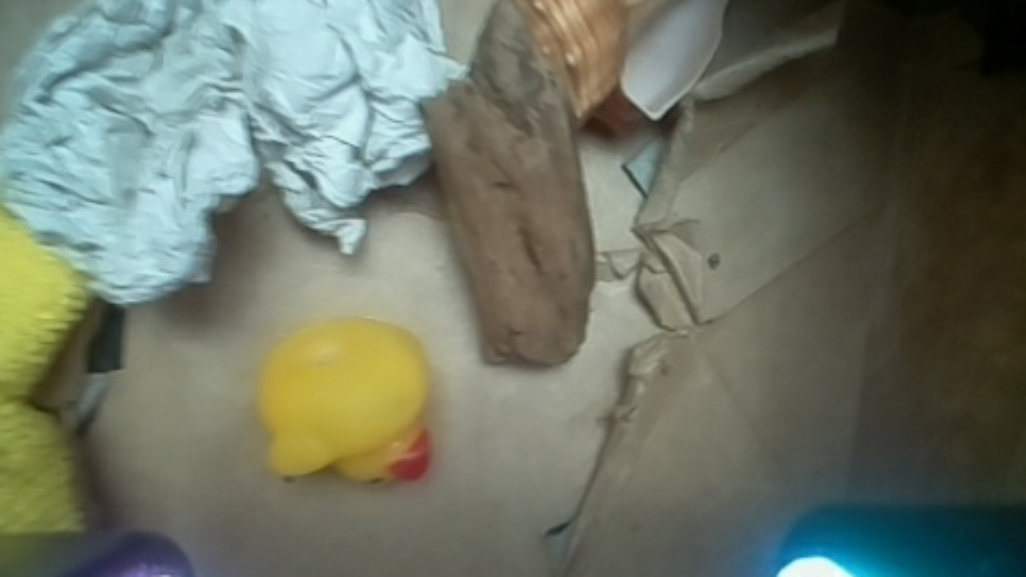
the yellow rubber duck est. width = 1.2 inches
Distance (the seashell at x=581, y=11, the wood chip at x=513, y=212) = 1.4 inches
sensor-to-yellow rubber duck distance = 4.8 inches
